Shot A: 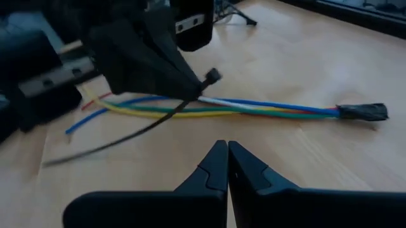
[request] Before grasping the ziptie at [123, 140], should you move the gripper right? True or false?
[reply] false
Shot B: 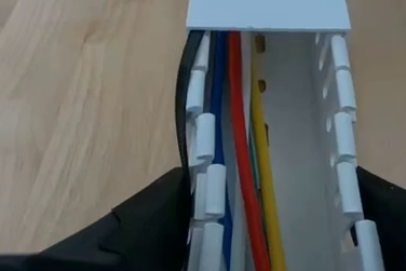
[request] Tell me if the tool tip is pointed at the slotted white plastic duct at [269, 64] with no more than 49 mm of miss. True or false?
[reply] true
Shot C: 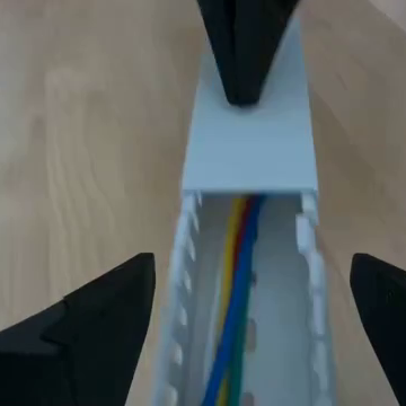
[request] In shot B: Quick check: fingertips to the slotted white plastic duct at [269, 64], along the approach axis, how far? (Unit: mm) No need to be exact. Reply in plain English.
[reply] The forward offset of the slotted white plastic duct at [269, 64] from the gripper's fingertips along the gripper's axis is 65 mm.
